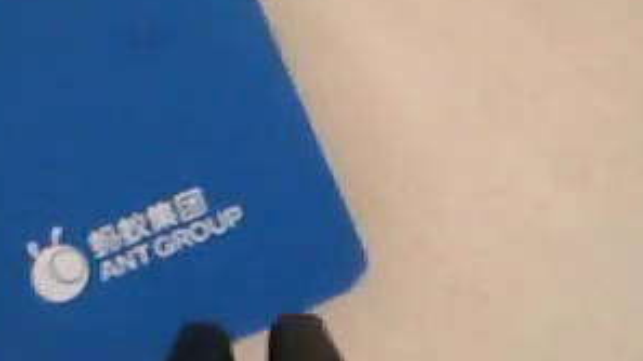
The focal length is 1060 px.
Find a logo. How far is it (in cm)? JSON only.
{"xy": [61, 271], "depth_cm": 18.4}
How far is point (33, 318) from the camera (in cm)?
18.3
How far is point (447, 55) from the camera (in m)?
0.191
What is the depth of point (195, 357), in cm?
10.6
